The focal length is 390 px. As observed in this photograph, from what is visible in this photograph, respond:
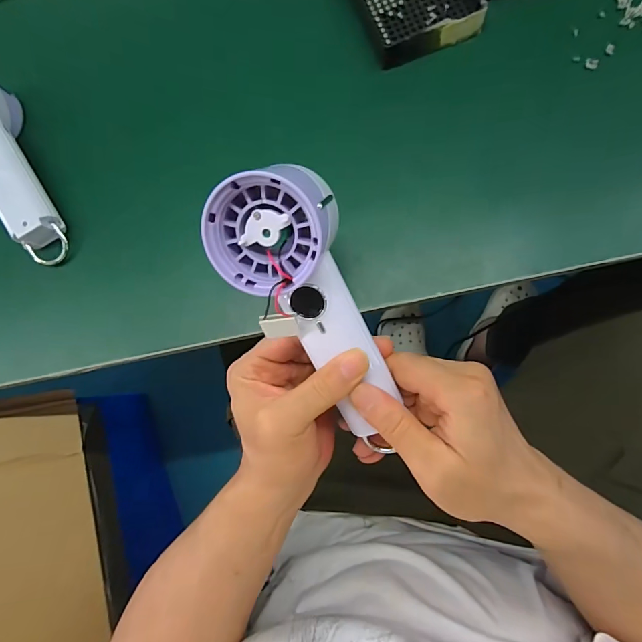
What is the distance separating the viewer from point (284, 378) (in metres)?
0.274

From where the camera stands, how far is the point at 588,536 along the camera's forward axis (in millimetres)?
227

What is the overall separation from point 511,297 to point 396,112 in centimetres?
77.2

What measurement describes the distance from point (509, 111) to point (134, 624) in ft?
1.697

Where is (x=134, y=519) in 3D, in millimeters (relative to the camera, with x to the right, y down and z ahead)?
(-393, 419, 823)

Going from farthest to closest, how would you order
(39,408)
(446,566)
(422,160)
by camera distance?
(39,408)
(422,160)
(446,566)

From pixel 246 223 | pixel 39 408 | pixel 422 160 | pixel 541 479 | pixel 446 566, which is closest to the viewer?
pixel 246 223

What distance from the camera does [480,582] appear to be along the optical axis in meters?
0.305

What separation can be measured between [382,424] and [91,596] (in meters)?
0.484

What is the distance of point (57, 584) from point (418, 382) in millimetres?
507

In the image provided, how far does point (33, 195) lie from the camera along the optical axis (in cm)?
34.2

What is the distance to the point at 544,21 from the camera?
33.4cm

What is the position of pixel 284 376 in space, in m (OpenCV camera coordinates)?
(-0.026, 0.039, 0.274)

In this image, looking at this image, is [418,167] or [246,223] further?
[418,167]

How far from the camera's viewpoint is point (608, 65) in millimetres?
321

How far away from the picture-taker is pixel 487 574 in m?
0.314

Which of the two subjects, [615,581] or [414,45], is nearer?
[615,581]

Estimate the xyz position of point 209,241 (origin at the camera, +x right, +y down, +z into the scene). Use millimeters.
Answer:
(-58, -42, 205)

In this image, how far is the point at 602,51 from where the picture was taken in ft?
1.060

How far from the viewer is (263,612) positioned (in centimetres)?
37.3

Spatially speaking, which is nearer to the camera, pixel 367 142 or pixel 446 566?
pixel 446 566

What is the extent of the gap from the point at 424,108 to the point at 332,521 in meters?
0.422

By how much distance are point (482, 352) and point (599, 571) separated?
722mm
